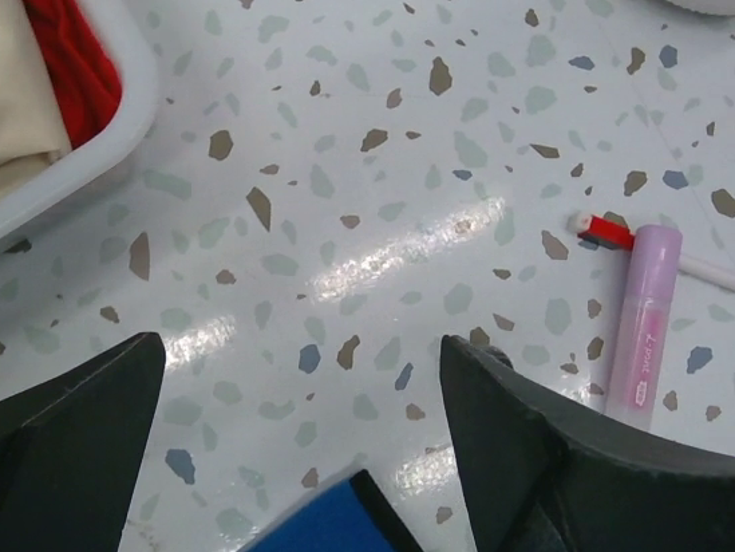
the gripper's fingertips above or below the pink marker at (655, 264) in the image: Below.
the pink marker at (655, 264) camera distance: 280 mm.
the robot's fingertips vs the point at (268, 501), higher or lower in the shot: Higher.
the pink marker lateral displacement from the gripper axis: Right 186 mm.
